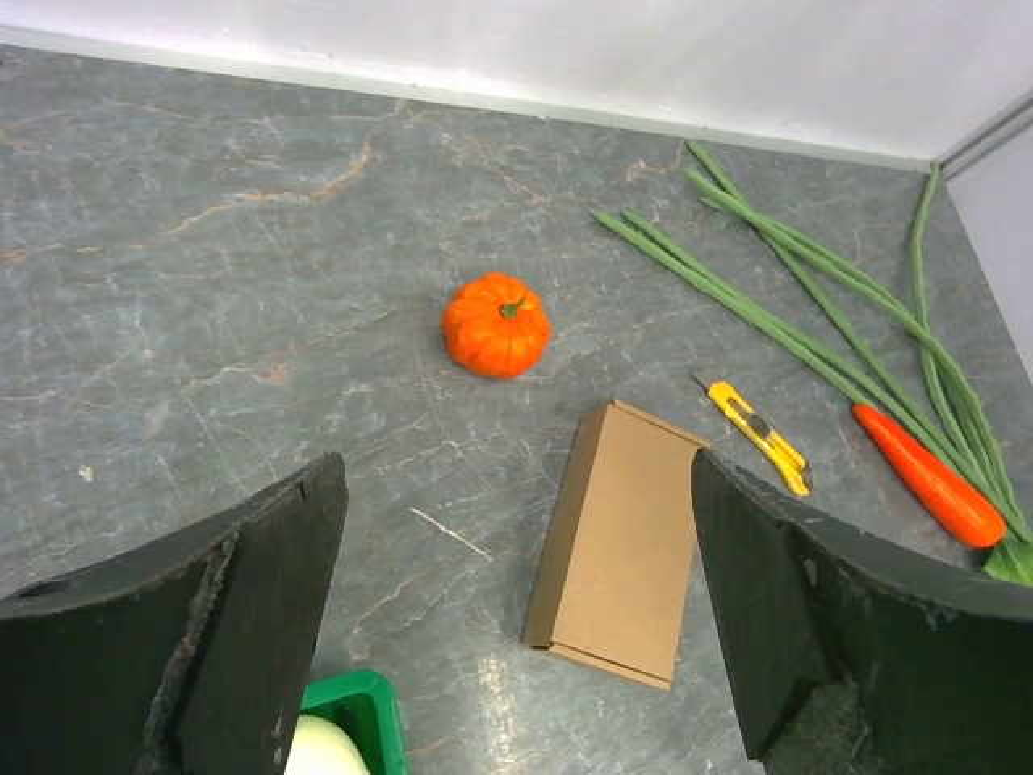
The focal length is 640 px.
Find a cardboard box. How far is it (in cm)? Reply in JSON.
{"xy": [610, 588], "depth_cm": 42.0}
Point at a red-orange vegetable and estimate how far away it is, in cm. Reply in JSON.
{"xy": [966, 515], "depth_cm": 58.5}
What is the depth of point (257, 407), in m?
0.43
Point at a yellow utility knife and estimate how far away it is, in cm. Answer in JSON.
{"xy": [791, 464], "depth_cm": 56.7}
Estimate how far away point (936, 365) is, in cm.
67.8
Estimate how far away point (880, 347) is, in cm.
67.2
